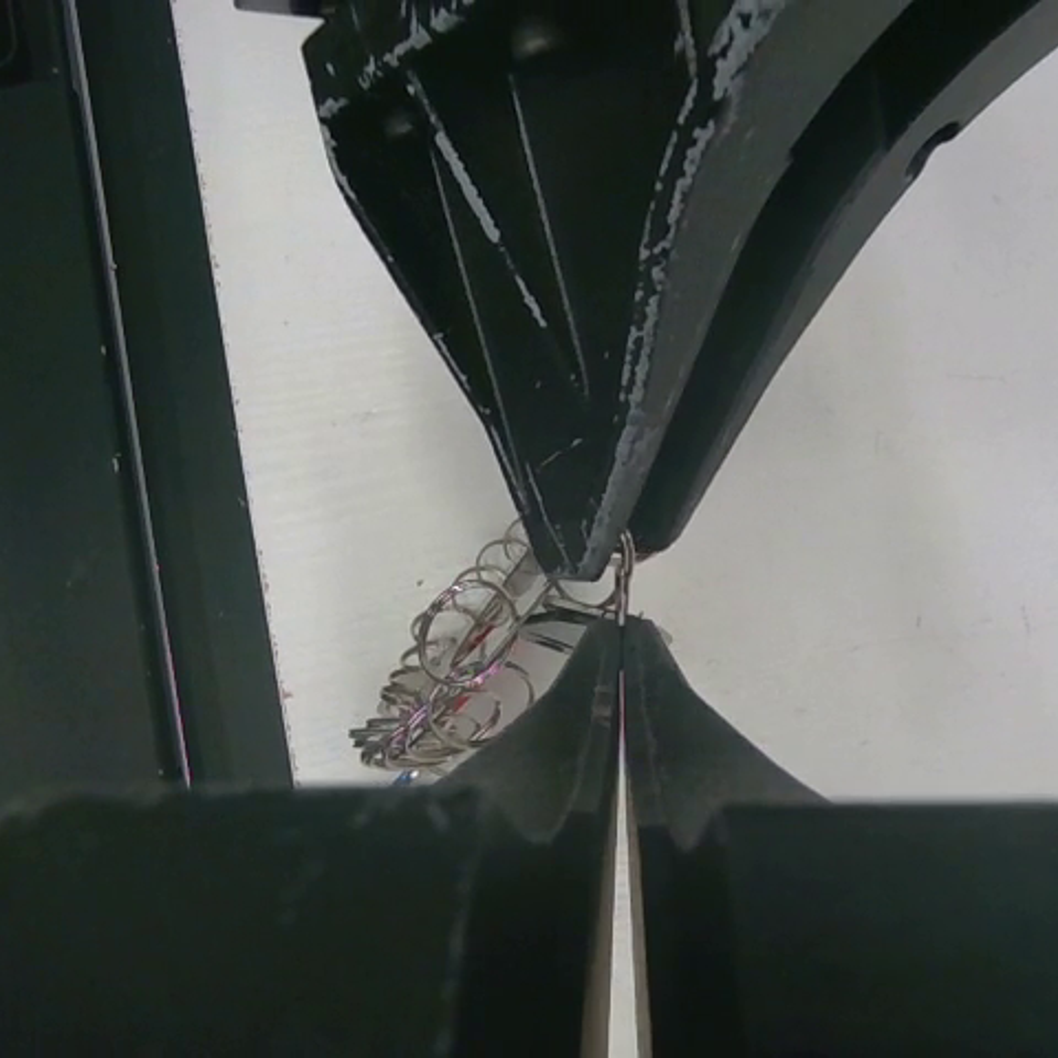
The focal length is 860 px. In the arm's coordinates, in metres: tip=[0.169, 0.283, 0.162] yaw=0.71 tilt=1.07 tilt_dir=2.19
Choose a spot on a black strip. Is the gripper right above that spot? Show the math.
Black strip: at (225, 684)
Going straight down, the gripper lands at: (559, 668)
Offset right in the image ≈ -0.109 m
Offset up in the image ≈ -0.005 m
Image right, in the arm's axes = (cos(yaw), sin(yaw)) = (cos(0.71), sin(0.71)) = (0.758, 0.652)
Image up, in the arm's axes = (-sin(yaw), cos(yaw)) = (-0.652, 0.758)
Move = offset right · image right + offset up · image up = -0.109 · (0.758, 0.652) + (-0.005) · (-0.652, 0.758) = (-0.079, -0.075) m
Target = tip + move = (0.169, 0.283) + (-0.079, -0.075) = (0.090, 0.208) m
Distance to move = √((-0.079)² + (-0.075)²) = 0.109 m
Lined up (within 0.02 m)? 0.109 ≥ 0.02, so no
